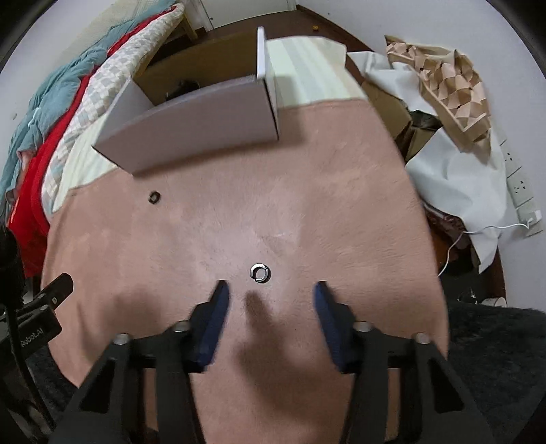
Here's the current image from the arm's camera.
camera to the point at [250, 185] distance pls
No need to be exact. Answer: Roughly 7in.
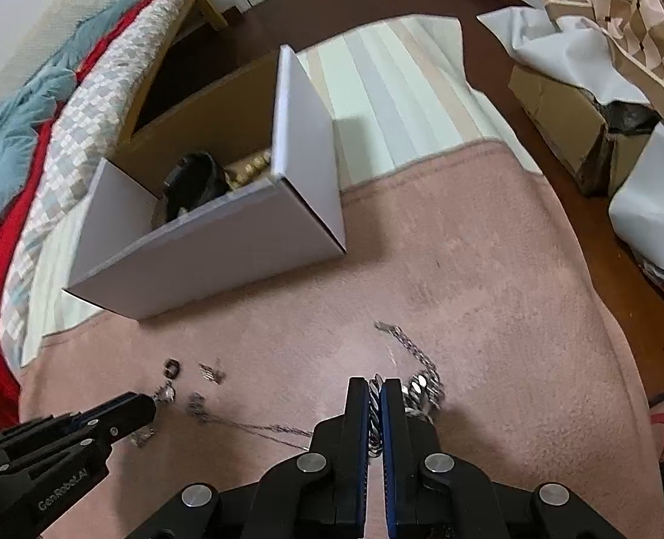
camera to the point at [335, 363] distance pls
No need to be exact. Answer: Roughly 7in.
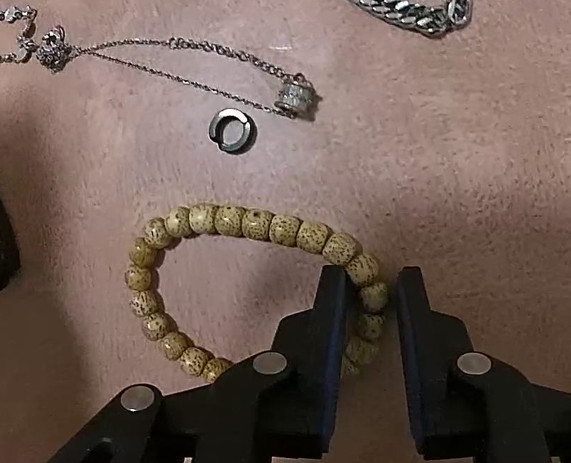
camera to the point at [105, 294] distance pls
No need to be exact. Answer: Roughly 6in.
